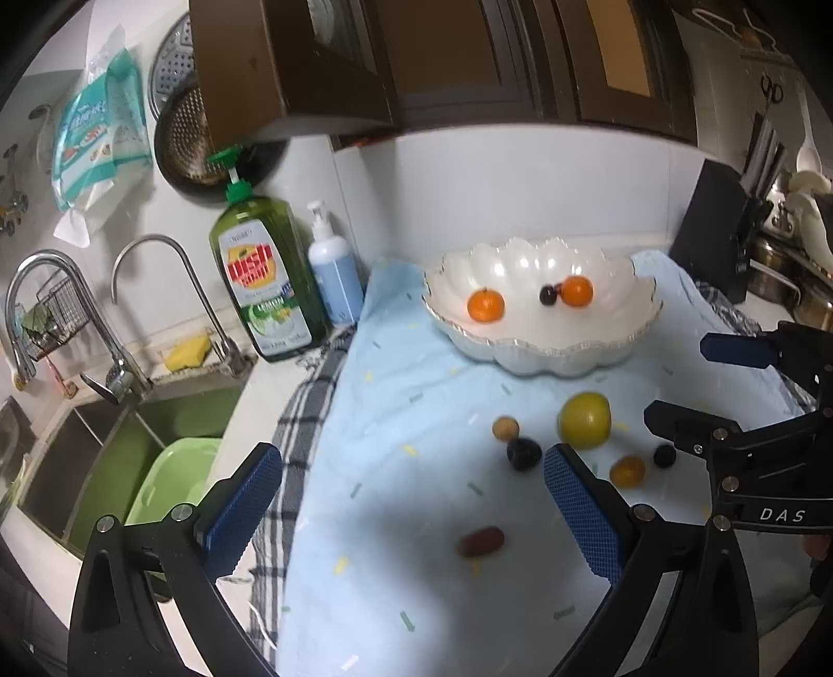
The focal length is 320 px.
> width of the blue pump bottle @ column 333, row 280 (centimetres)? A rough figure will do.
About 6 cm.
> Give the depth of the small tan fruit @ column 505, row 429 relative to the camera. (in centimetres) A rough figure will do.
Its depth is about 25 cm.
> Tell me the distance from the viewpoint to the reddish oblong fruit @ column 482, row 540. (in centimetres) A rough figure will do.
Roughly 18 cm from the viewpoint.
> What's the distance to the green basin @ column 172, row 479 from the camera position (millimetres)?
Roughly 465 mm from the viewpoint.
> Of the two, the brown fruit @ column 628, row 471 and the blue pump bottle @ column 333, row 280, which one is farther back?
The blue pump bottle is further away.
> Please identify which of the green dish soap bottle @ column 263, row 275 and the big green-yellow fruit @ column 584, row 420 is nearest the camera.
That would be the big green-yellow fruit.
